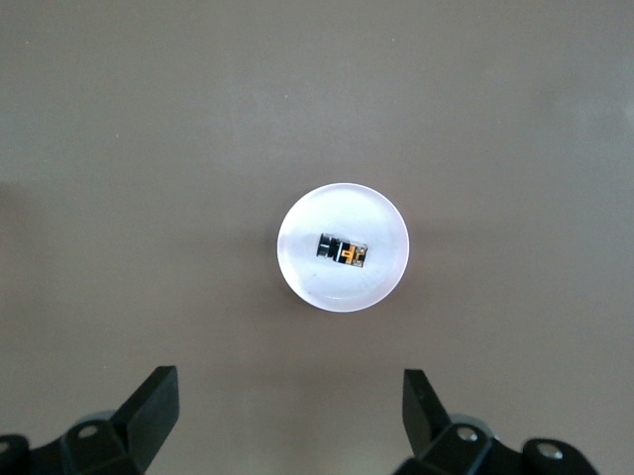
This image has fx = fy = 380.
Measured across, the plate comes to 7.3 inches.
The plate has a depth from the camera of 21.7 inches.
